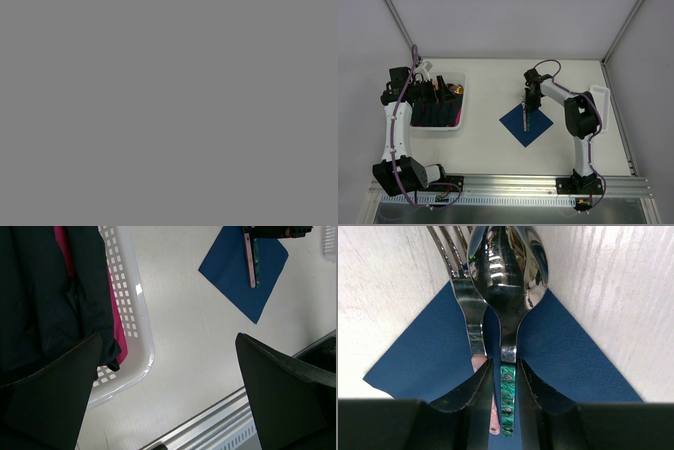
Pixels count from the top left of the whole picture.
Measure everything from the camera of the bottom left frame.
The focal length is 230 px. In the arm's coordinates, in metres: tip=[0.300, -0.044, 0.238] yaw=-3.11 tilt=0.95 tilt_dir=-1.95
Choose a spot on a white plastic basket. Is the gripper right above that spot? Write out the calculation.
White plastic basket: pixel (127, 314)
Spot straight below the gripper: (111, 322)
Error right in the picture ≈ 0.022 m
Error up in the picture ≈ 0.008 m
Picture right, in the arm's axes = (cos(yaw), sin(yaw)) = (cos(-3.11), sin(-3.11)) = (-1.000, -0.032)
Picture up, in the arm's axes = (-sin(yaw), cos(yaw)) = (0.032, -1.000)
Move = error right · picture right + error up · picture up = 0.022 · (-1.000, -0.032) + 0.008 · (0.032, -1.000) = (-0.022, -0.009) m
Goal = tip + move = (0.300, -0.044) + (-0.022, -0.009) = (0.278, -0.053) m
Distance to move = √((-0.022)² + (-0.009)²) = 0.024 m
Lined up (within 0.02 m)? 0.024 ≥ 0.02, so no
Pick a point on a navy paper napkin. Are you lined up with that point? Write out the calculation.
Navy paper napkin: pixel (263, 284)
Spot straight below the gripper: (111, 322)
Error right in the picture ≈ 0.373 m
Error up in the picture ≈ 0.063 m
Picture right, in the arm's axes = (cos(yaw), sin(yaw)) = (cos(-3.11), sin(-3.11)) = (-1.000, -0.032)
Picture up, in the arm's axes = (-sin(yaw), cos(yaw)) = (0.032, -1.000)
Move = error right · picture right + error up · picture up = 0.373 · (-1.000, -0.032) + 0.063 · (0.032, -1.000) = (-0.371, -0.075) m
Goal = tip + move = (0.300, -0.044) + (-0.371, -0.075) = (-0.071, -0.119) m
Distance to move = √((-0.371)² + (-0.075)²) = 0.379 m
Lined up (within 0.02 m)? 0.379 ≥ 0.02, so no
